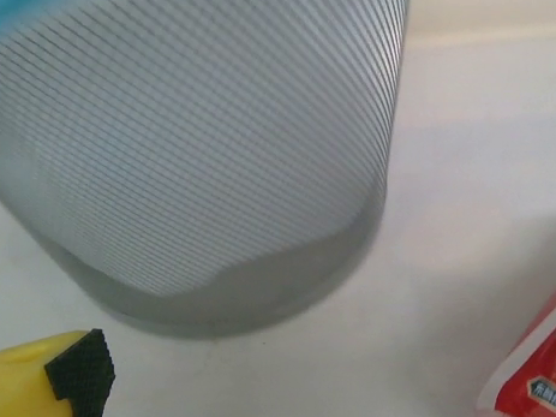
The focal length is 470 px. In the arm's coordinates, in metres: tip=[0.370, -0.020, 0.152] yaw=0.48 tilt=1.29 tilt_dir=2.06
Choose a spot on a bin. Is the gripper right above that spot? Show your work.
Bin: pixel (185, 107)
Spot straight below the gripper: below the image
Error right in the image ≈ -0.045 m
Error up in the image ≈ 0.078 m
Image right, in the arm's axes = (cos(yaw), sin(yaw)) = (cos(0.48), sin(0.48)) = (0.887, 0.462)
Image up, in the arm's axes = (-sin(yaw), cos(yaw)) = (-0.462, 0.887)
Move = error right × image right + error up × image up = -0.045 × (0.887, 0.462) + 0.078 × (-0.462, 0.887) = (-0.076, 0.048) m
Target = tip + move = (0.370, -0.020) + (-0.076, 0.048) = (0.294, 0.028) m
Length of the move = √((-0.076)² + 0.048²) = 0.090 m
Lined up (within 0.02 m)? 0.090 ≥ 0.02, so no
